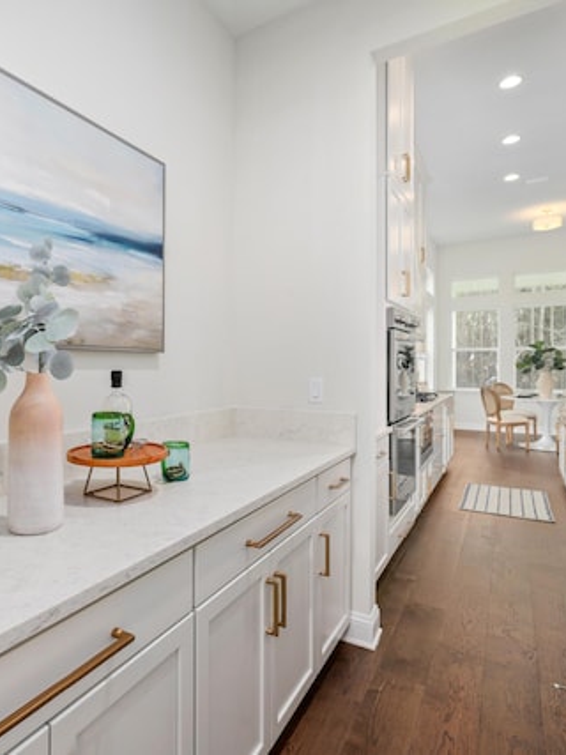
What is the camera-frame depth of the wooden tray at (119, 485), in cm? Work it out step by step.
Edges: (65, 458), (167, 453)
Physical span across the line of sight ≈ 26.8 cm
Span in pixels = √((167 - 65)² + (458 - 453)²) = 102 px
Focal length ≈ 500 px
Distance from the camera = focal length · physical span / span in pixels = 500 · 26.8 / 102 = 131.4 cm
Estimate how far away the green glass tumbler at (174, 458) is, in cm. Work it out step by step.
Edges: (175, 440), (175, 482)
Physical span across the line of sight ≈ 12.3 cm
Span in pixels = 482 - 440 = 42 px
Distance from the camera = focal length · physical span / span in pixels = 500 · 12.3 / 42 = 146.4 cm
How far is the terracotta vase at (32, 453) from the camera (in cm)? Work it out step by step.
Edges: (35, 372), (35, 535)
Physical span across the line of sight ≈ 33.0 cm
Span in pixels = 535 - 372 = 163 px
Distance from the camera = focal length · physical span / span in pixels = 500 · 33.0 / 163 = 101.2 cm
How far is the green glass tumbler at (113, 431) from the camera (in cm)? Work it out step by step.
Edges: (113, 411), (113, 458)
Physical span across the line of sight ≈ 12.4 cm
Span in pixels = 458 - 411 = 47 px
Distance from the camera = focal length · physical span / span in pixels = 500 · 12.4 / 47 = 131.9 cm
